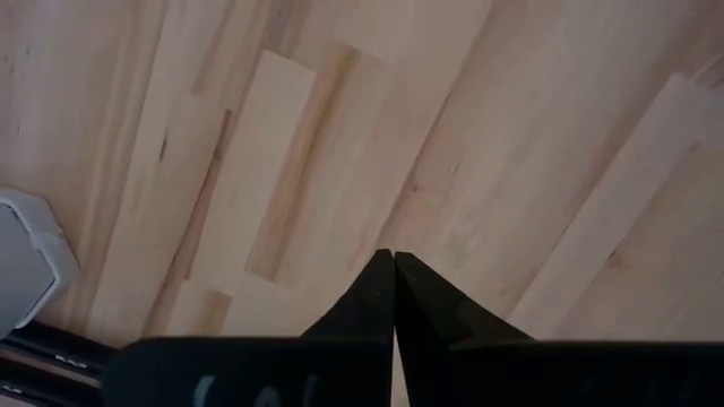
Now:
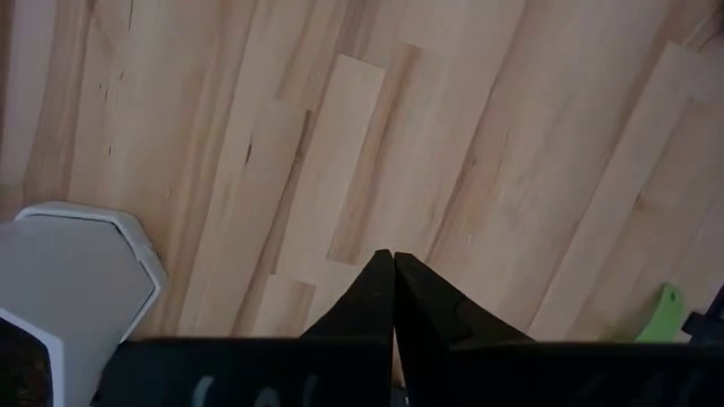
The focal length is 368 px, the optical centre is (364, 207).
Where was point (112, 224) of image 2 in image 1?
[9, 207]
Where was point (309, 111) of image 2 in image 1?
[229, 110]
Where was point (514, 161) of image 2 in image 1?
[463, 192]
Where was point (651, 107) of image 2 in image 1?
[641, 149]
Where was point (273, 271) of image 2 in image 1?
[187, 277]
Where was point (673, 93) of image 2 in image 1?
[672, 135]
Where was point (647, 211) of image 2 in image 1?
[623, 270]
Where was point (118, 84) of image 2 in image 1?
[24, 59]
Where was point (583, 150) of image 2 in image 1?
[549, 190]
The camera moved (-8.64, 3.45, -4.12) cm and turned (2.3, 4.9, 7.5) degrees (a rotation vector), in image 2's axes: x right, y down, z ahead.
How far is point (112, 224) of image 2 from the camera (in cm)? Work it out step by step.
Same point in image 1: (9, 207)
Lens distortion: small
Without the rotation = (9, 207) rotated by (-2.3, -4.9, -7.5) degrees = (-54, 276)
Shift in x = -54 − 112 = -166 px
Pixels from centre = -54 − 364 = -418 px
Depth = (focal length × move right − pixels from centre × move ahead) ÷ shift = (368 × (-8.64) − (-418) × (-4.12)) ÷ (-166) = (-3179.52 − 1722.16) ÷ (-166) = -4901.68 ÷ (-166) = 29.5 cm
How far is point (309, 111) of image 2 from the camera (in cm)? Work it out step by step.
Same point in image 1: (229, 110)
Lens distortion: small
Without the rotation = (229, 110) rotated by (-2.3, -4.9, -7.5) degrees = (182, 143)
Shift in x = 182 − 309 = -127 px
Pixels from centre = 182 − 364 = -182 px
Depth = (focal length × move right − pixels from centre × move ahead) ÷ shift = (368 × (-8.64) − (-182) × (-4.12)) ÷ (-127) = (-3179.52 − 749.84) ÷ (-127) = -3929.36 ÷ (-127) = 30.9 cm
